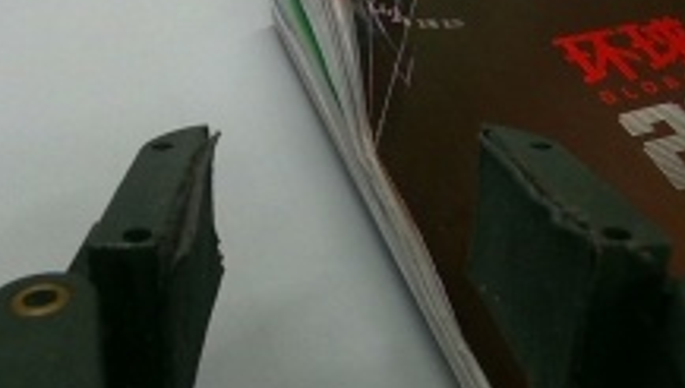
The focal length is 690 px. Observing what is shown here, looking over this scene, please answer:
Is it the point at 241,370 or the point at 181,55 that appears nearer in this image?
the point at 241,370

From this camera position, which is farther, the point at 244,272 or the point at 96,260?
the point at 244,272

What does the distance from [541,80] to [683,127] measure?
1.35 inches

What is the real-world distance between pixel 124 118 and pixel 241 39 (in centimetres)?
3.9

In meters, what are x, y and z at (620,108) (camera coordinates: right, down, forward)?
(0.067, -0.021, 0.169)

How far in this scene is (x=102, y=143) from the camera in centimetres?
14.7

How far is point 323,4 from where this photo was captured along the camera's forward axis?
0.493 feet

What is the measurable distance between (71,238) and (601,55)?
0.449 feet

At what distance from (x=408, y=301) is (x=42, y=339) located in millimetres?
84

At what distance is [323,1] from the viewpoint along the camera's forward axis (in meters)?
0.150

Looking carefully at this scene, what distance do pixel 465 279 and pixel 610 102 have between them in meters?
0.068

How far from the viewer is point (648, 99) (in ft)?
0.563

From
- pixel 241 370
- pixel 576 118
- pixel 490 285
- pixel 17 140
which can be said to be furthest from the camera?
pixel 576 118

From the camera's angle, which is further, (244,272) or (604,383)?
(244,272)

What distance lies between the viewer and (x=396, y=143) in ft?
0.495

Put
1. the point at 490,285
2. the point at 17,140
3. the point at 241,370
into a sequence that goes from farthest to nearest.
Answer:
the point at 17,140, the point at 241,370, the point at 490,285

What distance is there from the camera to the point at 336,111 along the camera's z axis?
149mm

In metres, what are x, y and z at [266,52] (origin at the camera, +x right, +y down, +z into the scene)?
(-0.020, -0.036, 0.172)

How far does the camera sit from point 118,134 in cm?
14.9

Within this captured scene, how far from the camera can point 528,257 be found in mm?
84

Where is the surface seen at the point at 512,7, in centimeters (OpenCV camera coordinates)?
(4.7, -5.1, 18.9)

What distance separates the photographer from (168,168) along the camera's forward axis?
3.48 inches
